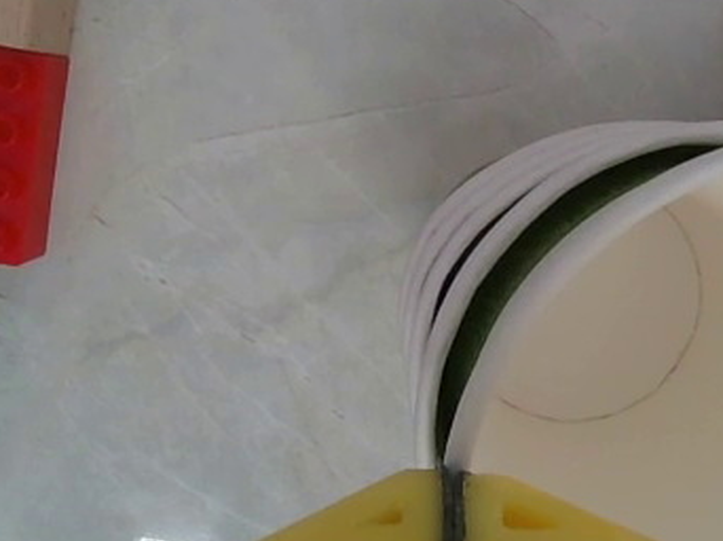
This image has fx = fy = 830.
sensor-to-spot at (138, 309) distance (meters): 0.28
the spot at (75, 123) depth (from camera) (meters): 0.27
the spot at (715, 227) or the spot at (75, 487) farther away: spot at (75, 487)
